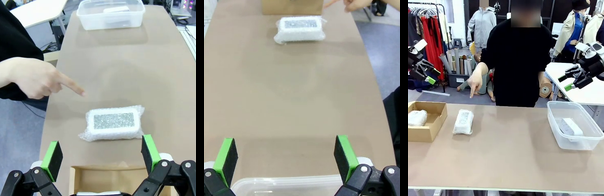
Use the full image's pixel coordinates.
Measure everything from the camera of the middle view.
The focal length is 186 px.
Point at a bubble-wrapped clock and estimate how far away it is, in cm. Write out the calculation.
Pixel: (300, 28)
Edge pixels: (277, 31), (322, 27)
Size in pixels = sqrt((322 - 277)^2 + (31 - 27)^2) = 45 px
Real size: about 15.1 cm
Depth = focal length * real size / size in pixels = 186 * 15.1 / 45 = 62.4 cm
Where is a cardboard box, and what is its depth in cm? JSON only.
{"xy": [290, 4], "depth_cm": 66.8}
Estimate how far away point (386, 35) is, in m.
1.996
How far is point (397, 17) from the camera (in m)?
2.225
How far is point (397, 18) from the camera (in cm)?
221.7
